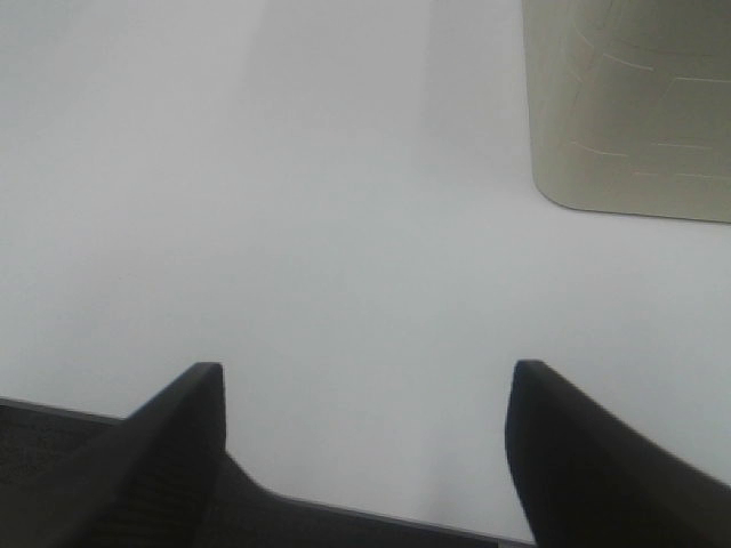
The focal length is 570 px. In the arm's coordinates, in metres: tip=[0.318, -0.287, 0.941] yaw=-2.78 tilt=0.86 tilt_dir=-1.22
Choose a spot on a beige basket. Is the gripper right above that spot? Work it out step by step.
Beige basket: pixel (628, 103)
Going straight down, the gripper lands at: (348, 500)
Error right in the picture ≈ 0.151 m
Error up in the picture ≈ 0.194 m
Picture right, in the arm's axes = (cos(yaw), sin(yaw)) = (cos(-2.78), sin(-2.78)) = (-0.935, -0.354)
Picture up, in the arm's axes = (-sin(yaw), cos(yaw)) = (0.354, -0.935)
Move = error right × picture right + error up × picture up = 0.151 × (-0.935, -0.354) + 0.194 × (0.354, -0.935) = (-0.073, -0.235) m
Goal = tip + move = (0.318, -0.287) + (-0.073, -0.235) = (0.245, -0.522) m
Distance to move = √((-0.073)² + (-0.235)²) = 0.246 m
Lined up (within 0.02 m)? 0.246 ≥ 0.02, so no
